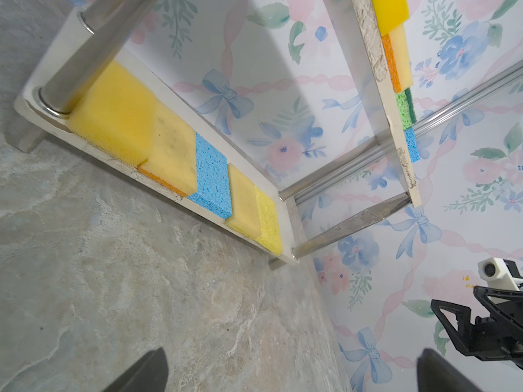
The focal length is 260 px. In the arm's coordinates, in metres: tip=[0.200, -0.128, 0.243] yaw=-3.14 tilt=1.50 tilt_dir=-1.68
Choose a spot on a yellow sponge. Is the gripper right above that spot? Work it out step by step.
Yellow sponge: pixel (114, 111)
Going straight down, the gripper lands: below the picture
Error right in the picture ~ -0.121 m
Error up in the picture ~ 0.230 m
Picture right, in the arm's axes = (cos(yaw), sin(yaw)) = (cos(-3.14), sin(-3.14)) = (-1.000, -0.002)
Picture up, in the arm's axes = (-sin(yaw), cos(yaw)) = (0.002, -1.000)
Move = error right * picture right + error up * picture up = -0.121 * (-1.000, -0.002) + 0.230 * (0.002, -1.000) = (0.121, -0.230) m
New position = tip + move = (0.200, -0.128) + (0.121, -0.230) = (0.321, -0.358) m
Distance to move = sqrt(0.121**2 + (-0.230)**2) = 0.260 m
Lined up (within 0.02 m)? 0.260 >= 0.02, so no
